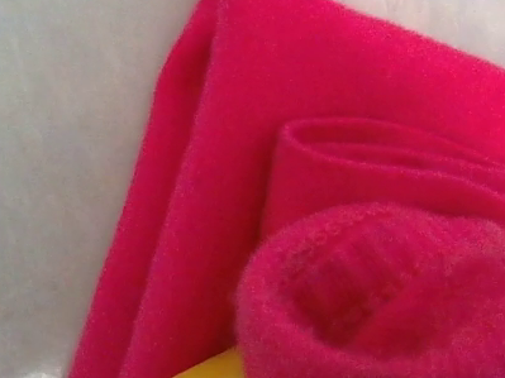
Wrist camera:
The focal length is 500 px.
Please report the left/right offset of the red cloth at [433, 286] from the gripper. Report lengths in mm. Leave out the unit. Positive means right. +17
Is it an upward or downward move in the gripper's image to point at the red cloth? up
Checking: how far is the red cloth from my camera right now in mm? Leave out the unit. 76
